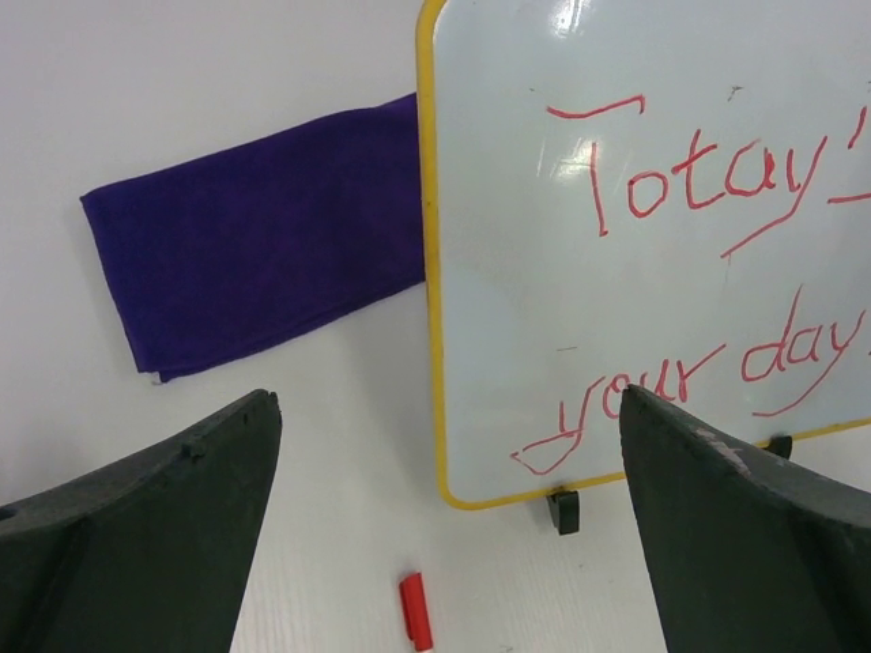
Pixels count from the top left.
How far ahead along the tool axis is the whiteboard at (x=724, y=170) from the TCP, in metres? Tell me briefly.
0.146 m from the fingertips.
What's the left-right separation from the fingertips to the purple cloth at (x=256, y=238), in metres? Tell me briefly.
About 0.136 m left, I think.
How far ahead along the tool axis is the marker at (x=411, y=595) from the TCP, in metres? Tell me briefly.
0.018 m forward.
Is the whiteboard at (x=724, y=170) to your left, gripper-wise? Reply YES or NO.
NO
